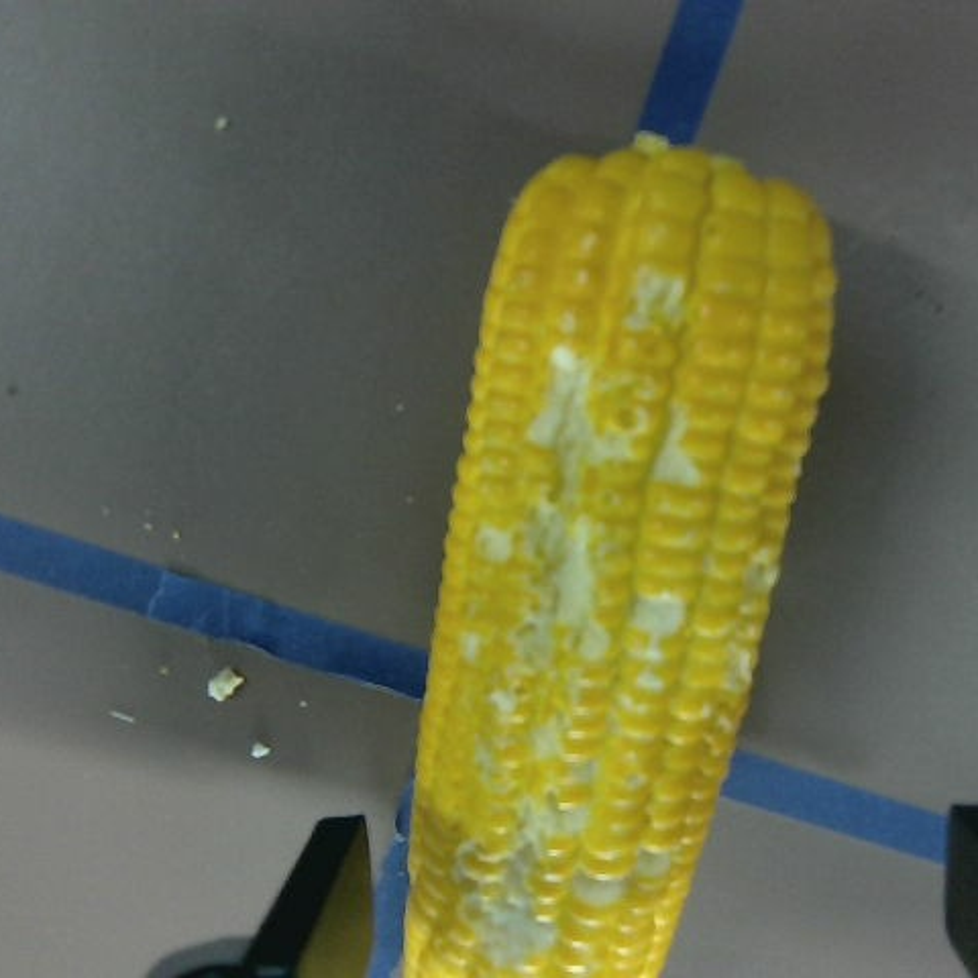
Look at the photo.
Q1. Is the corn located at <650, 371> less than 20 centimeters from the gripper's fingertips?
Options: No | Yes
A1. Yes

